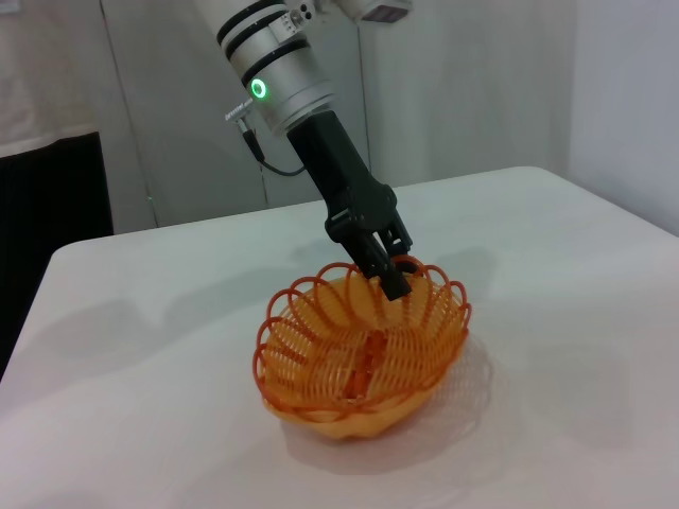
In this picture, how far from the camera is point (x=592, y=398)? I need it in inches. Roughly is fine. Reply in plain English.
Seen from the camera, point (x=592, y=398) lies at a depth of 17 inches.
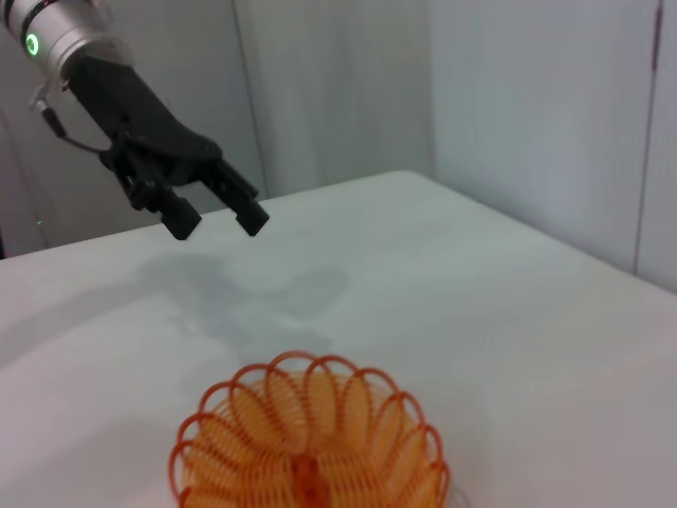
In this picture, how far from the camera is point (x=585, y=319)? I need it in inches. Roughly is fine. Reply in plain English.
Seen from the camera, point (x=585, y=319) lies at a depth of 21 inches.
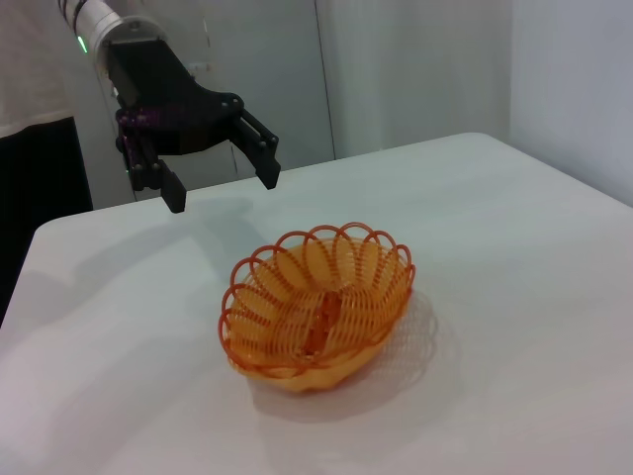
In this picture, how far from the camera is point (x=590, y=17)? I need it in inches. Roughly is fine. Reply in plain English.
Seen from the camera, point (x=590, y=17) lies at a depth of 25 inches.
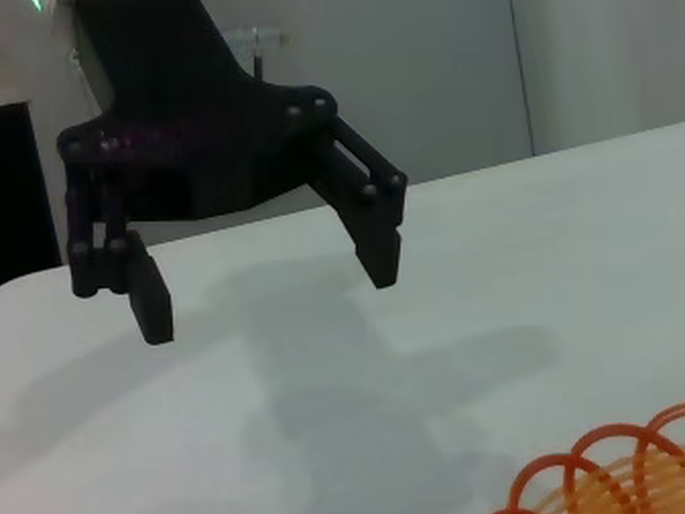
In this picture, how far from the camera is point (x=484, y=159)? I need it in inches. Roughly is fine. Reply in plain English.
Seen from the camera, point (x=484, y=159) lies at a depth of 72 inches.
